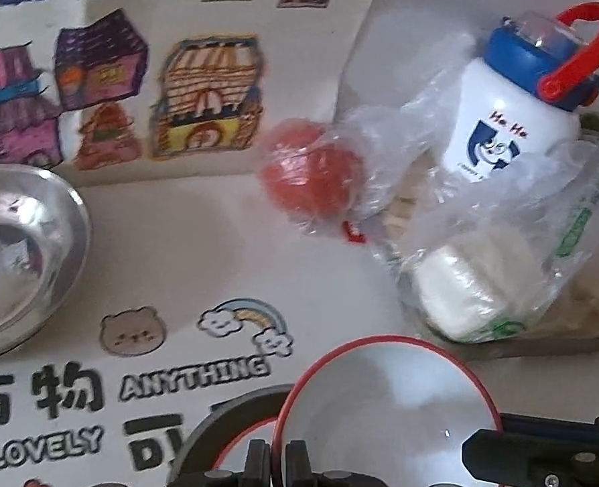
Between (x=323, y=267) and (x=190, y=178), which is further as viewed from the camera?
(x=190, y=178)

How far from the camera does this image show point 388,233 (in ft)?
1.163

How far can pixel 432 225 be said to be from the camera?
0.324m

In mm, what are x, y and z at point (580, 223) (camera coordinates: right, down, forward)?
(178, -19, 284)

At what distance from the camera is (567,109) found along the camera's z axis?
340 mm

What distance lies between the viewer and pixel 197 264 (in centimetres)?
32.8

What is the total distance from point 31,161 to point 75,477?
0.741ft

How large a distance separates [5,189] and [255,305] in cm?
19.0

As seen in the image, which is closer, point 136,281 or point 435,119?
point 136,281

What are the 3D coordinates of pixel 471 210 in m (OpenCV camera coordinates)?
(0.111, -0.024, 0.313)

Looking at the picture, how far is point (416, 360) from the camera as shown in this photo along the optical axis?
0.178m

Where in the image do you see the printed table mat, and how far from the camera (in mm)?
[153, 247], 330 mm

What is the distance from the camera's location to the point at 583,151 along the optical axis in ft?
0.993

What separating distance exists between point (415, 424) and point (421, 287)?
0.153m

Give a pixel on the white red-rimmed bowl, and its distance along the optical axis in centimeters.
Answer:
[388, 401], 17.7 centimeters

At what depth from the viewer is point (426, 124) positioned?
14.47 inches

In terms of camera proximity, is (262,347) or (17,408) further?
(262,347)

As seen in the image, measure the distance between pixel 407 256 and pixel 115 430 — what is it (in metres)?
0.213

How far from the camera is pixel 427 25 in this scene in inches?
14.16

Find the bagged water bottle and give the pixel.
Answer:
(508, 133)
